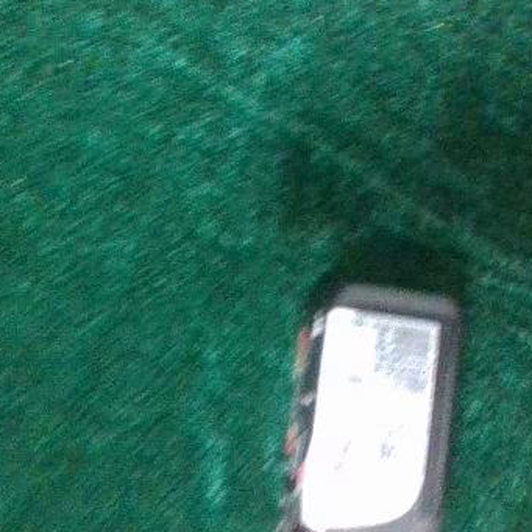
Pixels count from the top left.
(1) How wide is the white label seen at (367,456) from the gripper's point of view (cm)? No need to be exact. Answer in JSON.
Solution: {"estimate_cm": 3}
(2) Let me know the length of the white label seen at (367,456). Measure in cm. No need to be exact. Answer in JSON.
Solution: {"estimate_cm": 6}
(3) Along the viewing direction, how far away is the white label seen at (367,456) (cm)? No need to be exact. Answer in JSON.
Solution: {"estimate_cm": 27}
